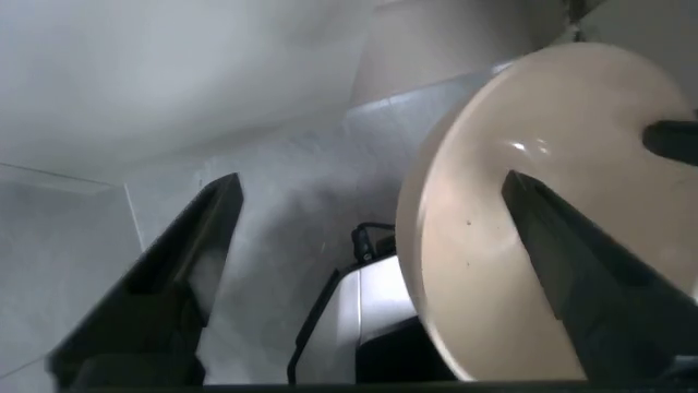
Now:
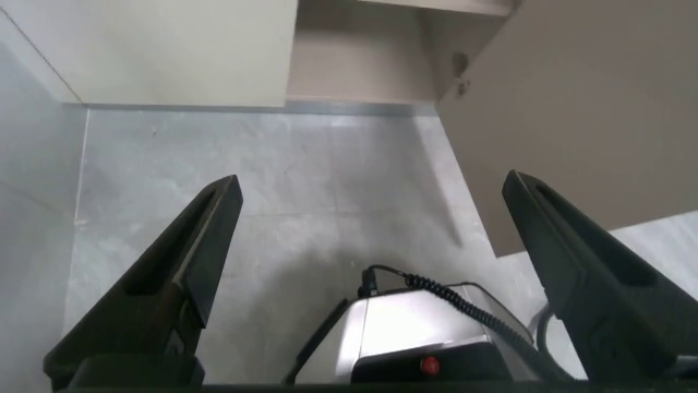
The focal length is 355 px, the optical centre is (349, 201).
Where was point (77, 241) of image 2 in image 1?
[136, 238]
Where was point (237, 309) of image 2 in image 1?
[311, 270]
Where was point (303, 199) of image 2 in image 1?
[351, 137]
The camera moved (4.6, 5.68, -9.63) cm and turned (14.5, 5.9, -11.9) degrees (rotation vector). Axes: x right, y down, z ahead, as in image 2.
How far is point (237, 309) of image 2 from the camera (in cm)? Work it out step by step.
Match in image 1: (311, 270)
Lens distortion: small
Without the rotation = (311, 270) rotated by (-14.5, -5.9, 11.9) degrees = (244, 357)
Parallax in y = 357 - 309 = 48 px
Pixels from centre = 357 - 201 = 156 px
Depth = (focal length · move down - pixels from centre · move ahead) / parallax = (355 · 5.68 - 156 · (-9.63)) / 48 = (2016.4 - (-1502.28)) / 48 = 3518.68 / 48 = 73.3 cm
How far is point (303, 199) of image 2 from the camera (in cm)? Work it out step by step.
Match in image 1: (351, 137)
Lens distortion: small
Without the rotation = (351, 137) rotated by (-14.5, -5.9, 11.9) degrees = (318, 225)
Parallax in y = 225 - 199 = 26 px
Pixels from centre = 225 - 201 = 24 px
Depth = (focal length · move down - pixels from centre · move ahead) / parallax = (355 · 5.68 - 24 · (-9.63)) / 26 = (2016.4 - (-231.12)) / 26 = 2247.52 / 26 = 86.4 cm
